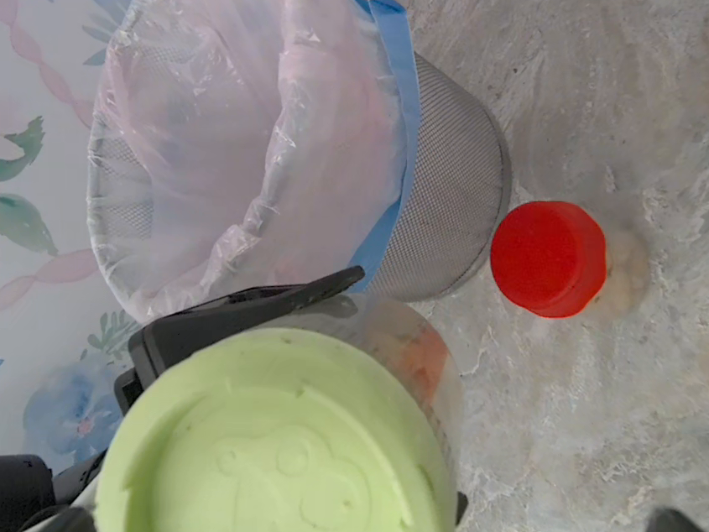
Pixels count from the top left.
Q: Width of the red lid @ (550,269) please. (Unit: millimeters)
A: 72 mm
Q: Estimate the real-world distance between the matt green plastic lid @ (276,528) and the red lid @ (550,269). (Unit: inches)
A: 11.0 in
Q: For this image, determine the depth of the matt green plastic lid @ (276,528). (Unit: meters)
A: 0.108 m
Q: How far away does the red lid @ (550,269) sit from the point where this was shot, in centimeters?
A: 35.4 cm
